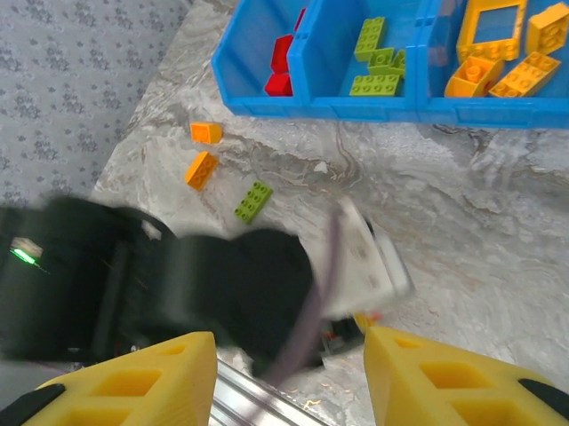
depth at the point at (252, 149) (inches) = 22
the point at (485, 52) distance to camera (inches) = 16
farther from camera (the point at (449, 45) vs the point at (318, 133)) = point at (318, 133)
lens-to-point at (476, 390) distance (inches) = 2
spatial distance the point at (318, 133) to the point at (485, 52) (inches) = 9
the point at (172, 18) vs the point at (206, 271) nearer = point at (206, 271)
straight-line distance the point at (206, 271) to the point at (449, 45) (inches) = 17
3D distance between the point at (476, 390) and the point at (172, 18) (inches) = 41
